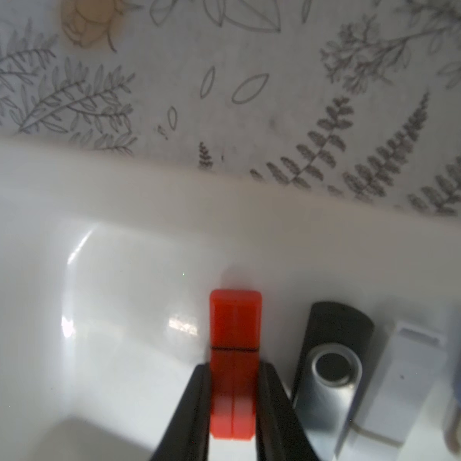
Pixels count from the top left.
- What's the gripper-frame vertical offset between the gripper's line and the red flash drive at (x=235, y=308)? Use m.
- 0.028m up
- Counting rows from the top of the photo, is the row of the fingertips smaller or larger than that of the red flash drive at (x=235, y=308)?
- larger
